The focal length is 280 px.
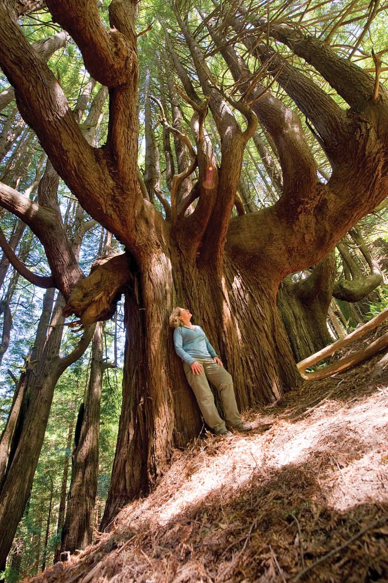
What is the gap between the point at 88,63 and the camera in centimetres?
290

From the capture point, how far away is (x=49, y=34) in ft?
31.0

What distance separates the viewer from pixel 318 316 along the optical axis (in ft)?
23.4

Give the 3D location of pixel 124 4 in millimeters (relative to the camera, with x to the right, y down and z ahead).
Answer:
(-801, -3315, 3236)

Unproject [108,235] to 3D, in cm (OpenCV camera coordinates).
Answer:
(-314, -207, 1034)

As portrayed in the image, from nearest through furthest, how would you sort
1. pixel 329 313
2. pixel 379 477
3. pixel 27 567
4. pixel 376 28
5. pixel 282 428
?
pixel 379 477 < pixel 282 428 < pixel 376 28 < pixel 329 313 < pixel 27 567

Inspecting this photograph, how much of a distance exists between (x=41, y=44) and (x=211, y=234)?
19.4ft

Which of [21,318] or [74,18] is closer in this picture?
[74,18]

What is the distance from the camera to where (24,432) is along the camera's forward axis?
614 centimetres

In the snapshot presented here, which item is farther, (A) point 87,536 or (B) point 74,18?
(A) point 87,536

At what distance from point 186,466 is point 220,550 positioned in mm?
1311

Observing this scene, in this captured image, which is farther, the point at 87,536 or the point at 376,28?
the point at 376,28

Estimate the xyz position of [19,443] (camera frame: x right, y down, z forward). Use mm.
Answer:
(-3755, 3272, 6039)

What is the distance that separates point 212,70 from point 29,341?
14.9 metres

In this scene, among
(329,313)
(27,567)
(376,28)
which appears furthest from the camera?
(27,567)

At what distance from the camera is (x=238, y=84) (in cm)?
442

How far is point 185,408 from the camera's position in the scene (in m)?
3.14

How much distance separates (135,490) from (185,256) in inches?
118

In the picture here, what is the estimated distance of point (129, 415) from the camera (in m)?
3.21

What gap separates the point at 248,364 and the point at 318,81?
291 inches

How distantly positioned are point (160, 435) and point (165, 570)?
1.55m

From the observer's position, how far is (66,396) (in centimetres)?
1962

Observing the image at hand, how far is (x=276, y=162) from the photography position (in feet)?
29.8
